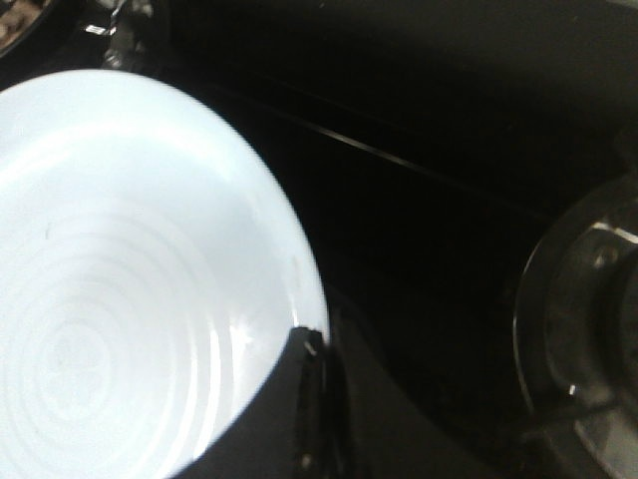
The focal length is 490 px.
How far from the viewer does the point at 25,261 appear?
0.153 metres

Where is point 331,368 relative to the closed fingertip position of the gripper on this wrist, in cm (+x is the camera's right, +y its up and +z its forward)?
(0.0, 0.3, -1.6)

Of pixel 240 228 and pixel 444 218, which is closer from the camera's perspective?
pixel 240 228

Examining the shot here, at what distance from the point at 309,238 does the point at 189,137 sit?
0.450ft

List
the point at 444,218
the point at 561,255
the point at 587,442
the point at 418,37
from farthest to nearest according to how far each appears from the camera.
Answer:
the point at 418,37 > the point at 444,218 > the point at 561,255 > the point at 587,442

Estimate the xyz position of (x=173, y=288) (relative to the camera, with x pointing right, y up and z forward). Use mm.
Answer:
(-42, -18, 145)

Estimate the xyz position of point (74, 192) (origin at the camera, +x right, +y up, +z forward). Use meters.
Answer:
(-0.075, 0.011, 0.153)

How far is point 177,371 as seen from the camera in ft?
0.460

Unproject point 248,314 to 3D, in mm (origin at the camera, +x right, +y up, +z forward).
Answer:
(-18, -24, 135)

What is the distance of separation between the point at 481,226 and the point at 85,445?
0.200m

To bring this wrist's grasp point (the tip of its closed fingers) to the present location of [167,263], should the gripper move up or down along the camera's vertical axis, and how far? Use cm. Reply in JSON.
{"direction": "up", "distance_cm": 2.1}

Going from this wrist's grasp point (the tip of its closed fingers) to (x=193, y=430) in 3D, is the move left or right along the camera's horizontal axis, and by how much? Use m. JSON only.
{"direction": "left", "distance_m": 0.037}

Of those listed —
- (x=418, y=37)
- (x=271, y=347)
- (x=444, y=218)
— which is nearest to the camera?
(x=271, y=347)

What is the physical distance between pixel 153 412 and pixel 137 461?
0.013 m

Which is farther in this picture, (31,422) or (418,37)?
(418,37)

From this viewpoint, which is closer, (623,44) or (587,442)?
(587,442)

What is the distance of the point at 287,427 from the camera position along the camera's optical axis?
2.88 inches

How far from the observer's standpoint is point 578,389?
21.2 centimetres

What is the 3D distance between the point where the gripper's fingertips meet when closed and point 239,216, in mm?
46

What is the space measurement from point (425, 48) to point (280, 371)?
252 mm

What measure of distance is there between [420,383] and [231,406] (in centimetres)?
12.9

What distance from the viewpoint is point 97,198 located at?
0.152 m

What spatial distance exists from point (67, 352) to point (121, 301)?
0.021 m

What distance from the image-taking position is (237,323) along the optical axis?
0.137 meters

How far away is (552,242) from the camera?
0.239 m

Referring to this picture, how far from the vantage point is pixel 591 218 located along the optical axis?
237 millimetres

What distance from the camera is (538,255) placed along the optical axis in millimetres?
239
